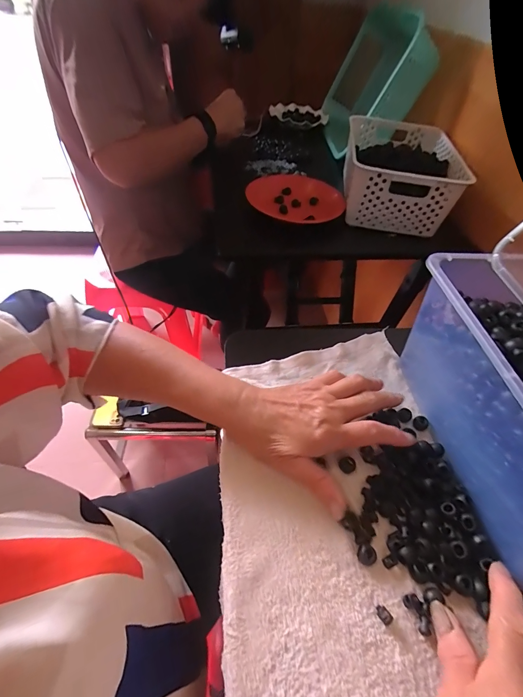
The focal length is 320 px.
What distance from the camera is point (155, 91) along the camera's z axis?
68.6 cm

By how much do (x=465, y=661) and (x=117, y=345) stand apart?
363mm

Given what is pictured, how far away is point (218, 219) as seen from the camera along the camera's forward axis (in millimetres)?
782

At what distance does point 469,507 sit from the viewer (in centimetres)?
28.3

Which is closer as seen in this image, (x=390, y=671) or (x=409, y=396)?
(x=390, y=671)

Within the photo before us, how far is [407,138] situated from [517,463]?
78.0cm

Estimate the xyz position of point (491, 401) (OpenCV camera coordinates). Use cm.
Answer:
(18.5, 4.3, 25.3)

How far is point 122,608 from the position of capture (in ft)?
0.684

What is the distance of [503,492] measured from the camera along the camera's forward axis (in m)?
0.259

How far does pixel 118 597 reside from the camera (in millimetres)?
206

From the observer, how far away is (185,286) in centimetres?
85.8

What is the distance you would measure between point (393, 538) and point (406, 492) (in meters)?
0.047

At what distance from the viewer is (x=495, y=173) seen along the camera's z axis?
619mm

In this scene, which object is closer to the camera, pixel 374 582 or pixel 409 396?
pixel 374 582

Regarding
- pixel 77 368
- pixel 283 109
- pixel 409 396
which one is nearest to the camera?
pixel 77 368

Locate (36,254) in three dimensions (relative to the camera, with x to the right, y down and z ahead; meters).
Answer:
(-1.216, -0.507, 1.710)

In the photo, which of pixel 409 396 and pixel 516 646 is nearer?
pixel 516 646

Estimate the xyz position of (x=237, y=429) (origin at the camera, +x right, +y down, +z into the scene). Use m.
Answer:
(-0.024, 0.079, 0.306)

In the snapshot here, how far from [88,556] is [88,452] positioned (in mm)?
669

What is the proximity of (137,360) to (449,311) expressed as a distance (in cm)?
30.9

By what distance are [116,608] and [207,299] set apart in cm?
75.6

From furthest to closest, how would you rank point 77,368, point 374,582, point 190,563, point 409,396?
point 190,563 → point 409,396 → point 77,368 → point 374,582

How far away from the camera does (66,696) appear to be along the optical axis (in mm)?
154
